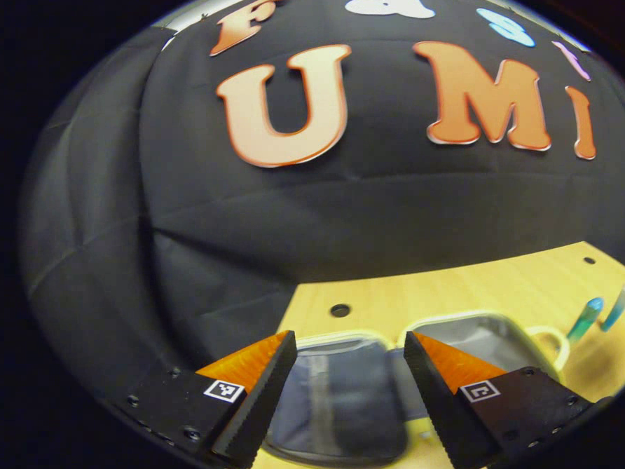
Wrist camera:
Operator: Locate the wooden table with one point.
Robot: (464, 284)
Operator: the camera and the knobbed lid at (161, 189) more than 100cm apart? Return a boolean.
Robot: I don't see any knobbed lid in this image.
